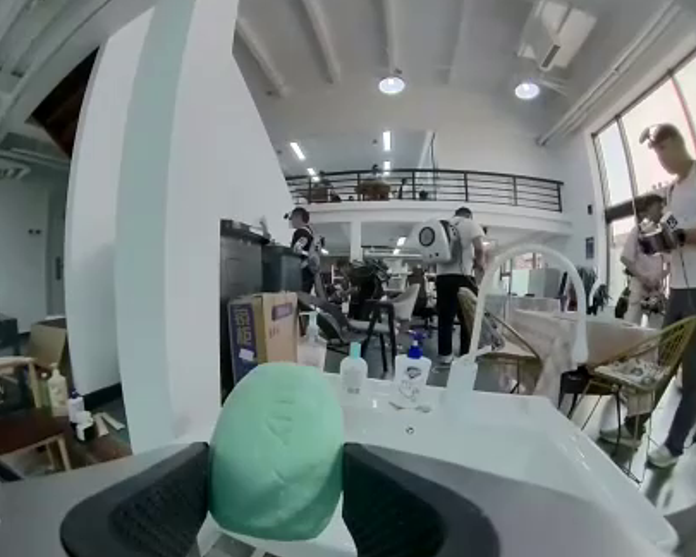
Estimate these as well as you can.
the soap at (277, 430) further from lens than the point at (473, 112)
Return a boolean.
false
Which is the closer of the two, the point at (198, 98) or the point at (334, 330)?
the point at (198, 98)
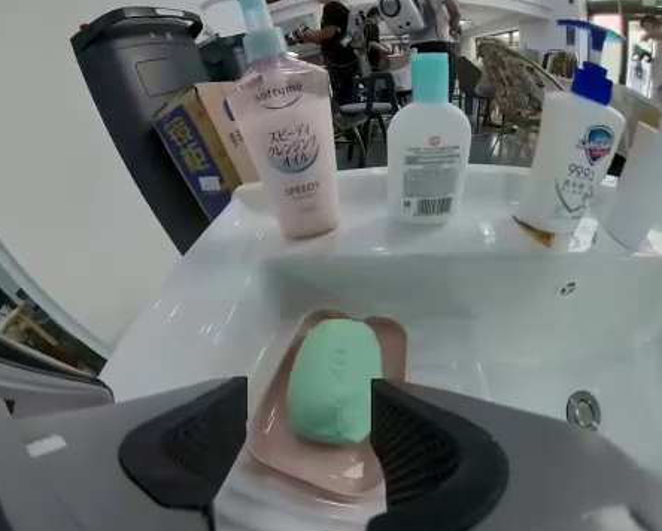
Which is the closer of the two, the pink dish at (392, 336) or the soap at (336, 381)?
the soap
